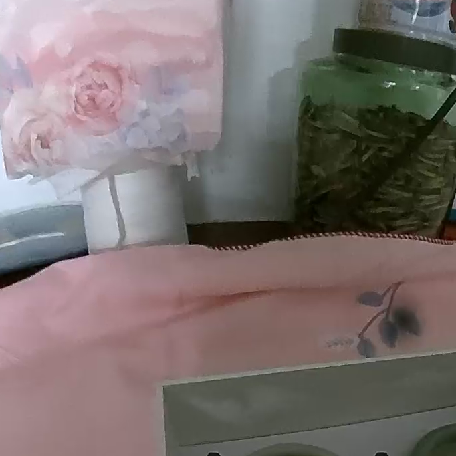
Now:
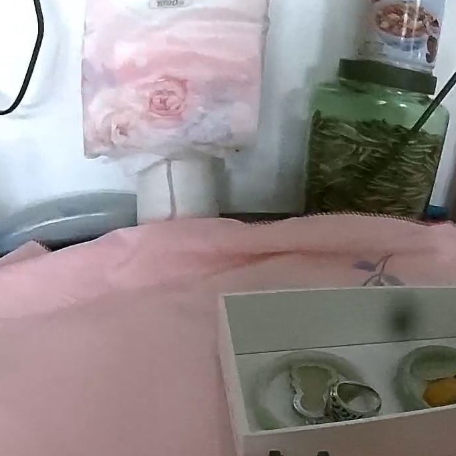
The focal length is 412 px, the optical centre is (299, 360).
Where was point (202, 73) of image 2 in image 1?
[144, 56]
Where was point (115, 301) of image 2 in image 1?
[54, 360]
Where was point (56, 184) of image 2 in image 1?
[5, 198]
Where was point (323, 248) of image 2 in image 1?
[314, 282]
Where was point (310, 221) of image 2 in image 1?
[296, 247]
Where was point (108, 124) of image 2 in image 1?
[27, 135]
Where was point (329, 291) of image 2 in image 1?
[314, 369]
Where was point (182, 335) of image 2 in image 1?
[129, 413]
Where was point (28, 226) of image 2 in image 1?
out of view
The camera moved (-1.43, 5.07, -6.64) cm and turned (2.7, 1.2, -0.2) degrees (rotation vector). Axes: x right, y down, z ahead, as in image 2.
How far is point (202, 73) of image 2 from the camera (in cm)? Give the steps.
Same point in image 1: (144, 56)
Lens distortion: too large to triangulate
Depth by eye ≈ 22.2 cm
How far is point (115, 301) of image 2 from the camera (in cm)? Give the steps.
Same point in image 1: (54, 360)
Lens distortion: too large to triangulate
Depth by eye ≈ 27.0 cm
